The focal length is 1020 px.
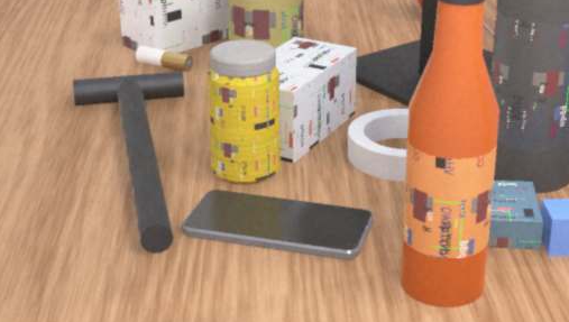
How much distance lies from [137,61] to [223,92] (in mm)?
337

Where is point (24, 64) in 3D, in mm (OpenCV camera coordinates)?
(-291, -108, 1143)

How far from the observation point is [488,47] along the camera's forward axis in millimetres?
1184

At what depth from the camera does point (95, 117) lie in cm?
101.0

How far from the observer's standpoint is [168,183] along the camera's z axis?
882mm

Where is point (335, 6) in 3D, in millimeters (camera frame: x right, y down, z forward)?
(66, -203, 1329)

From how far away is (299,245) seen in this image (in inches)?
30.47

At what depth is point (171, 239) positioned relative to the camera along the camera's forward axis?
0.775 m

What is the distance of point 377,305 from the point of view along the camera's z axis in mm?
714

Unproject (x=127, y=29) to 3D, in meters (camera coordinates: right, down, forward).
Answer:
(-0.182, -0.152, 1.177)

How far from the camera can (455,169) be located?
66.4 cm

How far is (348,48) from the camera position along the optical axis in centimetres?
97.9

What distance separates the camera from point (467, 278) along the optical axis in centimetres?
70.4
